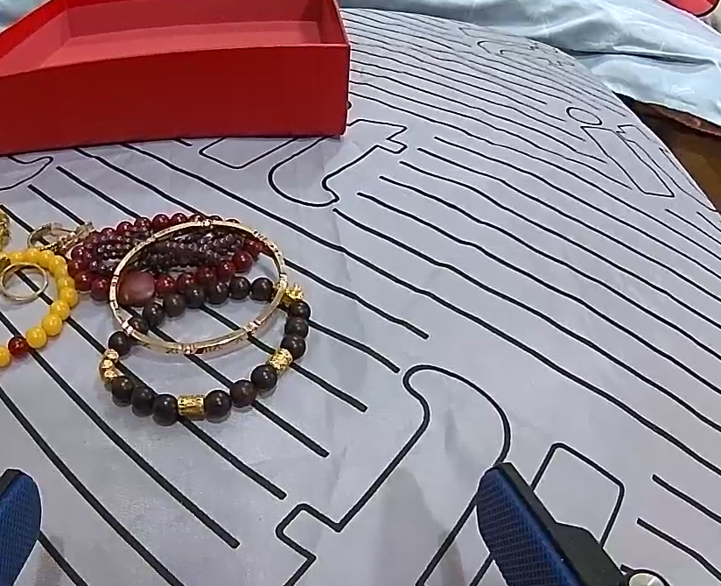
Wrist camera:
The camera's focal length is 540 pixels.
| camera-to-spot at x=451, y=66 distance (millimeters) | 383 |
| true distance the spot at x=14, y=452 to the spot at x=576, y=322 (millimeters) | 199 |
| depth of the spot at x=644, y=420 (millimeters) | 165 |
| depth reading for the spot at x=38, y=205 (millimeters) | 222 |
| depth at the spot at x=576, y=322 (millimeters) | 195 |
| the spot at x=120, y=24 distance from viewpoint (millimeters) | 415 |
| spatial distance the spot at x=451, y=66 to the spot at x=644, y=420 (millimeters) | 305 |
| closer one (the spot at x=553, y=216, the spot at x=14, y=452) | spot at x=14, y=452 |
